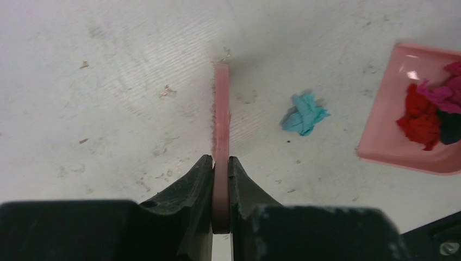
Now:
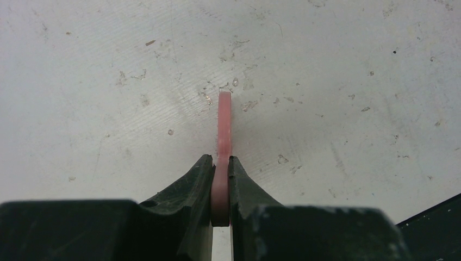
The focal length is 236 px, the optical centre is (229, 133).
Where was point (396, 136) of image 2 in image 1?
hidden
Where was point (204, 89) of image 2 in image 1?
[141, 179]
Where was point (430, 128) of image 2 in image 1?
[348, 203]
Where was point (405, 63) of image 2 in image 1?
[331, 152]
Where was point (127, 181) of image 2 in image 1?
hidden
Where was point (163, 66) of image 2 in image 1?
[100, 160]
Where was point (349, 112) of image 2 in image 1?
[275, 193]
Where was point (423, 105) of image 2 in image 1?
[343, 185]
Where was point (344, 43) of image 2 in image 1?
[273, 137]
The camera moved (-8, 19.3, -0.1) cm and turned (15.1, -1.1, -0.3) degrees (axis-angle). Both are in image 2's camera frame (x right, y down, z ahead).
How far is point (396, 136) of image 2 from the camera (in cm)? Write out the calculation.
Same point in image 1: hidden, so can't triangulate
Depth ≈ 29.8 cm
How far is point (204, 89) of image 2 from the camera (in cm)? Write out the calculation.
Same point in image 1: (141, 179)
Lens distortion: small
Corrected for the turn = (141, 179) rotated by (-15.1, 1.1, 0.3) degrees = (138, 248)
Disparity in y = 248 - 89 = 159 px
Pixels from centre = 248 - 133 = 115 px
Depth = (focal length · move down - pixels from centre · move ahead) / disparity = (236 · 19.3 - 115 · (-0.1)) / 159 = (4554.8 - (-11.5)) / 159 = 4566.3 / 159 = 28.7 cm
